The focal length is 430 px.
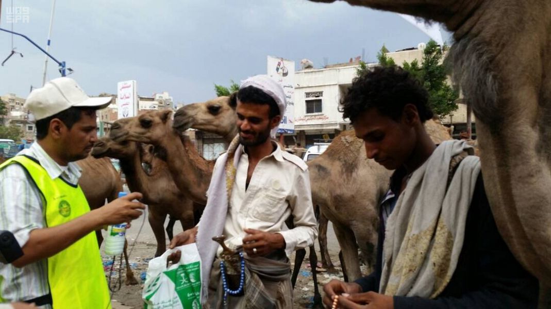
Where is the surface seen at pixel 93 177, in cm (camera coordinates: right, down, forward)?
(-270, 35, 643)

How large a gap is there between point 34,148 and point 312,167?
3.46m

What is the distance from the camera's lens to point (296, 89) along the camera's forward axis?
3128 centimetres

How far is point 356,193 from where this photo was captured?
4555mm

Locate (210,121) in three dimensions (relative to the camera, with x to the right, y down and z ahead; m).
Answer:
(-0.83, -0.42, 5.49)

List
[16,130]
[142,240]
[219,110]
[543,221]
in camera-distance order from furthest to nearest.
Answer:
[16,130] → [142,240] → [219,110] → [543,221]

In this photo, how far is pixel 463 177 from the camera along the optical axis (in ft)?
4.33

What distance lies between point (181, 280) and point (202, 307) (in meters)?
0.31

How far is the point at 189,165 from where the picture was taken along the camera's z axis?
562 cm

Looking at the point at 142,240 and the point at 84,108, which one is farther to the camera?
the point at 142,240

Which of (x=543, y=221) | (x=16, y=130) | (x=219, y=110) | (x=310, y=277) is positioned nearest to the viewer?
(x=543, y=221)

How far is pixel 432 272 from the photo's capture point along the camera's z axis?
1293 mm

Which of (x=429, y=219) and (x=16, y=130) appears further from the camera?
(x=16, y=130)

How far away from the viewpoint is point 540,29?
3.95 feet

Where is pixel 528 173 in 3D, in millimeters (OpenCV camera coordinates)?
(665, 51, 1138)

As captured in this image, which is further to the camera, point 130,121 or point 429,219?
point 130,121

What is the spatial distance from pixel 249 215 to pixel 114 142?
376 centimetres

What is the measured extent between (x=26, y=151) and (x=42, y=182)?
0.89ft

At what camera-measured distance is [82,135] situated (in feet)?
6.86

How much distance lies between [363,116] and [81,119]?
1347 millimetres

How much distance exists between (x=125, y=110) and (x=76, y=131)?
18.3 meters

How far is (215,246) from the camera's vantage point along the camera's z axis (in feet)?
7.97

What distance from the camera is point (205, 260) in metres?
2.41
